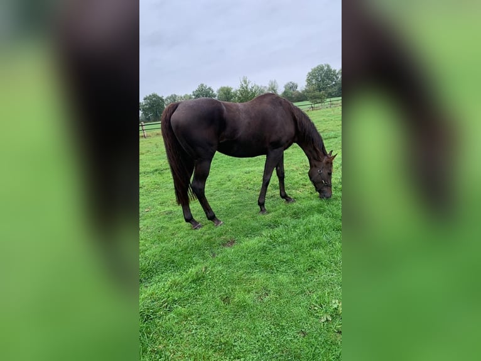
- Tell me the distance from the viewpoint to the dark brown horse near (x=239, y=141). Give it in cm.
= 380
